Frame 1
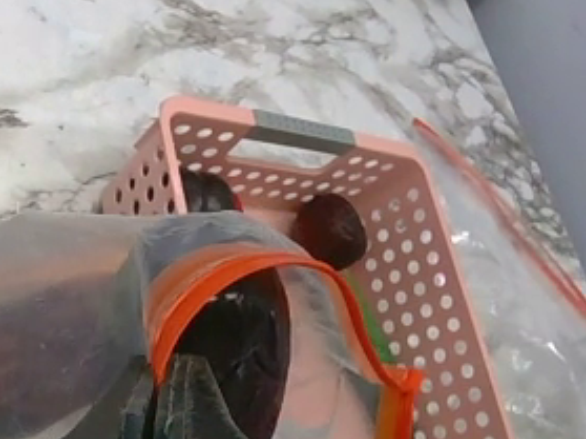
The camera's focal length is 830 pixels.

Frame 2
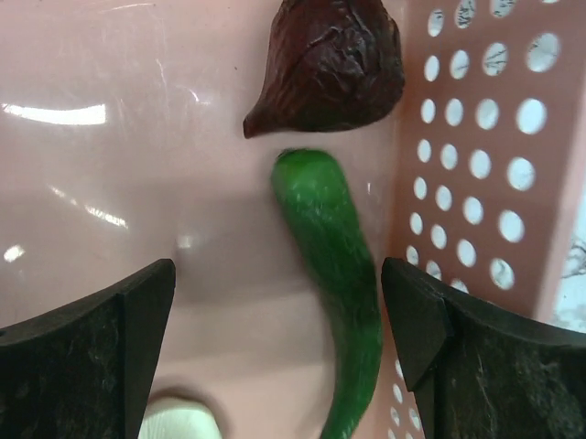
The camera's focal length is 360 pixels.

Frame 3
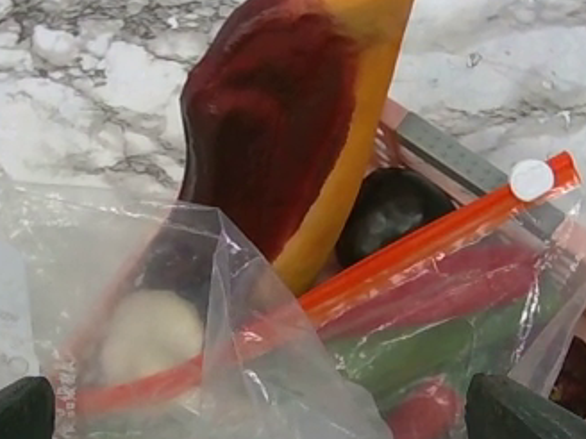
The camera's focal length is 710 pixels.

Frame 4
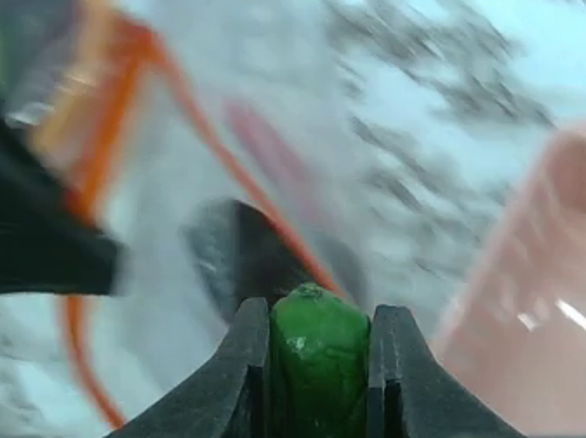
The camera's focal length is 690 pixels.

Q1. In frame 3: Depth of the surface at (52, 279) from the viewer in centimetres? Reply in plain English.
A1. In camera coordinates, the surface at (52, 279) has a depth of 26.9 centimeters.

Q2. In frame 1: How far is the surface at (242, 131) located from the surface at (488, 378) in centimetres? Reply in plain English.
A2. The distance from the surface at (242, 131) to the surface at (488, 378) is 20.5 centimeters.

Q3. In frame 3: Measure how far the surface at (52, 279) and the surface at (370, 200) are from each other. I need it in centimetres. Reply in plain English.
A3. Straight-line distance, the surface at (52, 279) to the surface at (370, 200): 14.4 centimeters.

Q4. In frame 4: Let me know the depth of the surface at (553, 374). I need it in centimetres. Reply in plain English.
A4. From where the picture was taken, the surface at (553, 374) is about 32.9 centimeters away.

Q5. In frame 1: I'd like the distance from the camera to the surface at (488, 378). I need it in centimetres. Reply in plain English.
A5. In camera coordinates, the surface at (488, 378) has a depth of 49.4 centimeters.

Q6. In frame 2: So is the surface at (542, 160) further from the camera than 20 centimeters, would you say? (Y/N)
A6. N

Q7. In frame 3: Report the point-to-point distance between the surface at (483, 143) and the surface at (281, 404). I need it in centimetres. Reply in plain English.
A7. Between the surface at (483, 143) and the surface at (281, 404), the distance is 19.5 centimeters.

